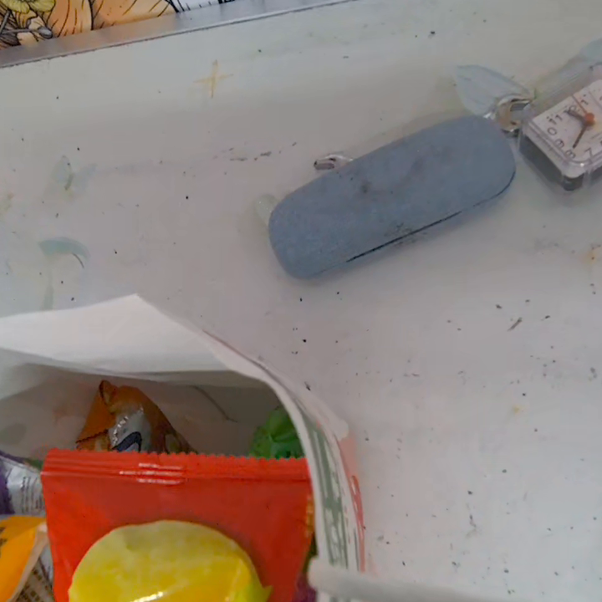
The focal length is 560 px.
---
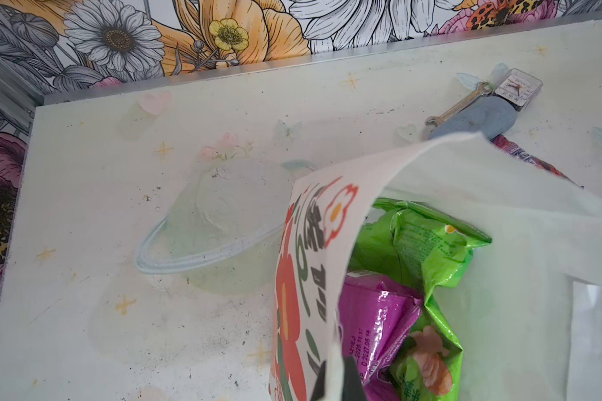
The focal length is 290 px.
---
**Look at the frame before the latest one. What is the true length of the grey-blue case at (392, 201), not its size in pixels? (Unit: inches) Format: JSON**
{"value_in": 6.3}

